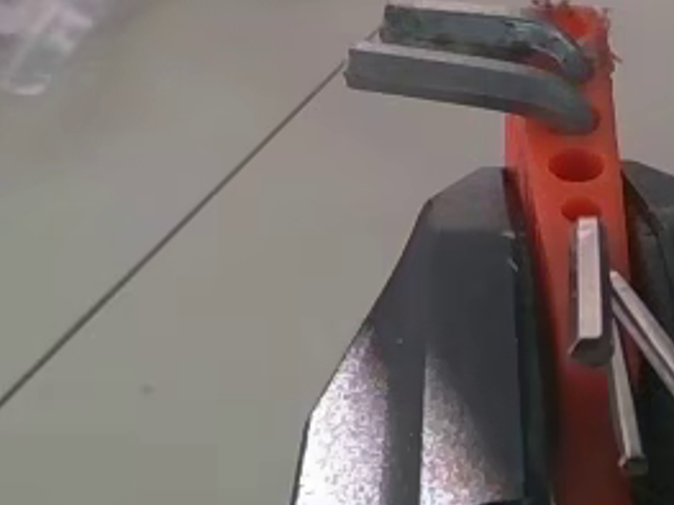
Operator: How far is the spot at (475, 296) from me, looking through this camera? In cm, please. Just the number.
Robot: 7.4
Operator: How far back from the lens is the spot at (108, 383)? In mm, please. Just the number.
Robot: 316
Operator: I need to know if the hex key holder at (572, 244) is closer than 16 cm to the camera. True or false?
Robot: true
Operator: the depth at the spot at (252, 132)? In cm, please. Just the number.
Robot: 42.3
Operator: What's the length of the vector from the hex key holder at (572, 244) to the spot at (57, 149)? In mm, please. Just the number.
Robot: 347
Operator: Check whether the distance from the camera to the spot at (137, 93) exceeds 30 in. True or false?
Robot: false
